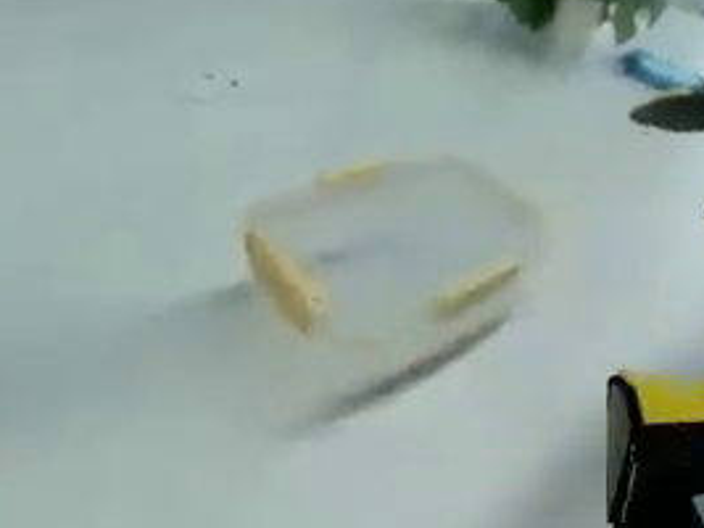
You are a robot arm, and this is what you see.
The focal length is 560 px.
Can you measure the surface at (3, 67) to the surface at (502, 14)? A rough figure will do. Say it as you would aloud. Answer: Thirty-five inches.
Find out if the surface at (613, 101) is farther than 20 inches from the camera Answer: Yes.
Give me the depth of the surface at (512, 99). A rough figure will do. Say it as you would aloud. Answer: Twenty-six inches.
How much more distant from the viewpoint is the surface at (502, 14) than the surface at (80, 516)? A rough figure will do. Say it as you would aloud. Answer: Thirty inches.
Could you estimate how far the surface at (649, 170) is from the camera? A rough figure will do. Say it as you would aloud. Answer: Twenty-three inches.
